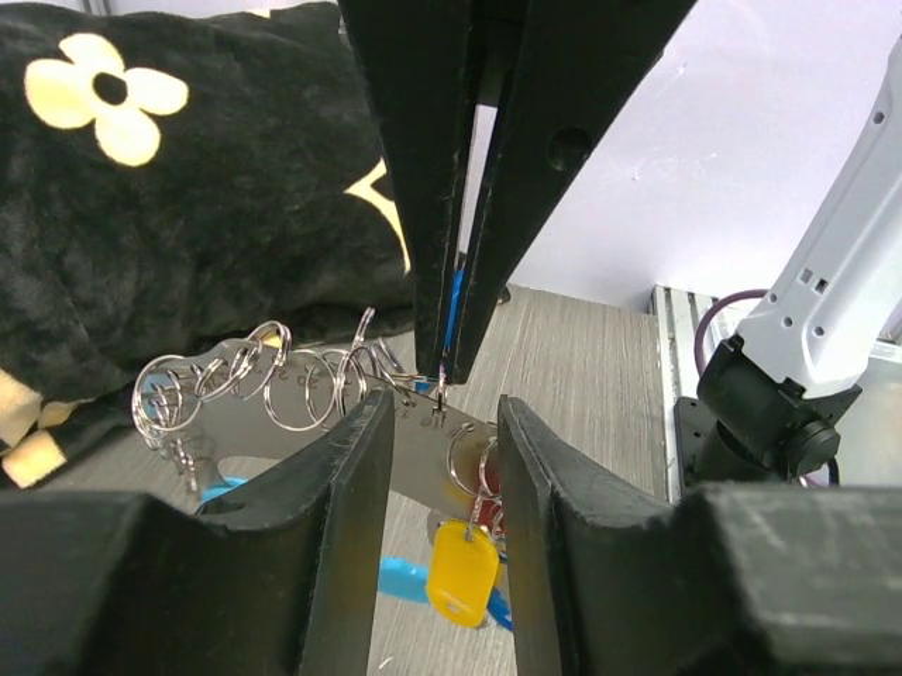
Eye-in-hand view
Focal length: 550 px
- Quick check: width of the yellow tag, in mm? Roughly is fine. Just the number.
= 19
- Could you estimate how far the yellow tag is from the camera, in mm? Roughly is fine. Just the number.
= 161
